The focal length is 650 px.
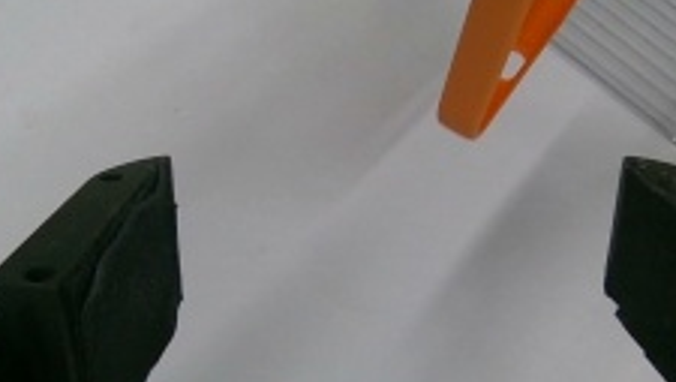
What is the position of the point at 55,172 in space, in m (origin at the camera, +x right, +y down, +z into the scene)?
(-0.099, -0.006, 0.231)

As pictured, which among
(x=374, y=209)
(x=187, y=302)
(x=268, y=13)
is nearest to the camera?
(x=187, y=302)

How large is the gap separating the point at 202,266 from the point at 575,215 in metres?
0.142

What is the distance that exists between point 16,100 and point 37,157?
0.085 ft

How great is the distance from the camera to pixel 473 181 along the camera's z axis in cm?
25.2

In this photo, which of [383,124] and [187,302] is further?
[383,124]

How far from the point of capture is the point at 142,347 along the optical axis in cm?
8.6

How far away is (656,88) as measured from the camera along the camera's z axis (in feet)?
0.931

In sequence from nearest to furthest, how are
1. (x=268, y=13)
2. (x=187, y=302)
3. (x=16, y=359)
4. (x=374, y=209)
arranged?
1. (x=16, y=359)
2. (x=187, y=302)
3. (x=374, y=209)
4. (x=268, y=13)

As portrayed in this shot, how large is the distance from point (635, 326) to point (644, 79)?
0.718ft

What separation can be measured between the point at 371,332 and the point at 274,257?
42mm

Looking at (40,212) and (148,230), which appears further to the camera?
(40,212)

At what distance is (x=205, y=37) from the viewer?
10.45 inches

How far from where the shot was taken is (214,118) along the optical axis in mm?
250

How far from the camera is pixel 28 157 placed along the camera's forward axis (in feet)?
0.763

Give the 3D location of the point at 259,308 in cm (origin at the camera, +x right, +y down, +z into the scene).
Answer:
(-2.6, 3.9, 22.0)

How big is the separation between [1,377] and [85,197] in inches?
1.01

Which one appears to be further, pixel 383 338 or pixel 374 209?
pixel 374 209

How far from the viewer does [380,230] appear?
0.238 m

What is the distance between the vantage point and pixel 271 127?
0.251 metres

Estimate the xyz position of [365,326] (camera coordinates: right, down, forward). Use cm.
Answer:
(0.9, 4.6, 22.1)

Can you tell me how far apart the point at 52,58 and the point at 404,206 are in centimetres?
14.5

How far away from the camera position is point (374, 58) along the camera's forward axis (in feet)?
0.894
